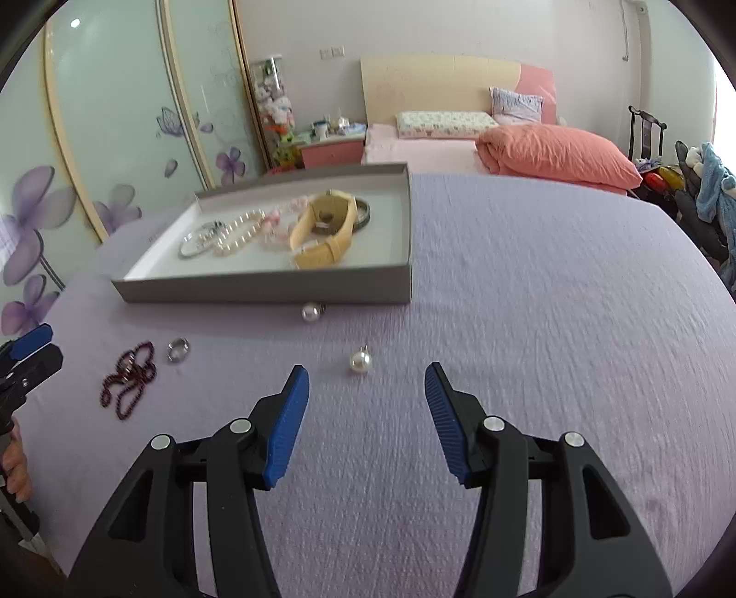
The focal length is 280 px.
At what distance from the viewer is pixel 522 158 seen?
82.7cm

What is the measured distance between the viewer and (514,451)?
0.061 m

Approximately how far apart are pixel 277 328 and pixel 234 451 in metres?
0.139

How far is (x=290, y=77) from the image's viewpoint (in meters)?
1.599

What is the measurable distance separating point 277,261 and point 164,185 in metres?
1.350

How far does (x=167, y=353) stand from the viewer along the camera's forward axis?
0.190 meters

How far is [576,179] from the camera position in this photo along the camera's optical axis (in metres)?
0.804

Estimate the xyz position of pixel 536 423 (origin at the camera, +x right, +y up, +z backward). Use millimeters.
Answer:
(93, -68, -125)

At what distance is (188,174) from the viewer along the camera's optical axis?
1.232m

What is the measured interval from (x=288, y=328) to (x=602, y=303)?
0.817 ft

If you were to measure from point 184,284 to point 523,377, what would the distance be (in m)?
0.262

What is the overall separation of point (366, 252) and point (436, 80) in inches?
79.58

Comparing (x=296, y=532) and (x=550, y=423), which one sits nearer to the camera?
(x=296, y=532)

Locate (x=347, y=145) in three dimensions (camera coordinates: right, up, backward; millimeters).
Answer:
(-130, 1026, -1699)

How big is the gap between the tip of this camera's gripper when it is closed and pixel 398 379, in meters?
0.035

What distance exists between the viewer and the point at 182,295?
0.713 ft

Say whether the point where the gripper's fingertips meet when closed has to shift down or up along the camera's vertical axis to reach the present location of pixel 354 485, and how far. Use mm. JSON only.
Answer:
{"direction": "down", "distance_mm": 55}

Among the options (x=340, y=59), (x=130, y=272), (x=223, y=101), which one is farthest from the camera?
(x=340, y=59)

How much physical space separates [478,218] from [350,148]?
1.724m

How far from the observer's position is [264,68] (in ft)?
4.689

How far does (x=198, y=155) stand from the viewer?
125.3 cm

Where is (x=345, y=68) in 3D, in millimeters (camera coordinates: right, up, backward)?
(-161, 1666, -1553)

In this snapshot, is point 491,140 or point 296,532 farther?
point 491,140

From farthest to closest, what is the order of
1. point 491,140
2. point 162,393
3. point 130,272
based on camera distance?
1. point 491,140
2. point 130,272
3. point 162,393

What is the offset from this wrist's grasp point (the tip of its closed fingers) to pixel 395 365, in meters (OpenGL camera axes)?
(0.016, -0.003, -0.036)

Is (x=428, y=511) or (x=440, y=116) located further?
(x=440, y=116)

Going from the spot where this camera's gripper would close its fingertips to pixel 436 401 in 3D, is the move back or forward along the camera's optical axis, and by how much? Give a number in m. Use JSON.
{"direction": "back", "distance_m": 0.029}
